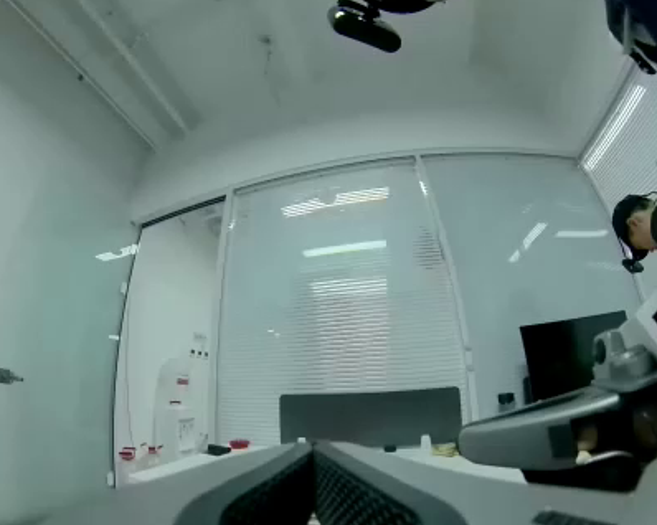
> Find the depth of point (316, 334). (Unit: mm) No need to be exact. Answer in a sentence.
I'd estimate 1165 mm.
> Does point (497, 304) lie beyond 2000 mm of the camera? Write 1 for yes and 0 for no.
0
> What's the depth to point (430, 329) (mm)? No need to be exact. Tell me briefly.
1084 mm or so.
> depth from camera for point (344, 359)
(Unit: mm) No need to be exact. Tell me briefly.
Around 1082 mm.
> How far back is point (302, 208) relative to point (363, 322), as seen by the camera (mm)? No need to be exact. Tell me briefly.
By about 417 mm.
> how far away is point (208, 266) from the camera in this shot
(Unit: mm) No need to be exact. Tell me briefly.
2385 mm from the camera.
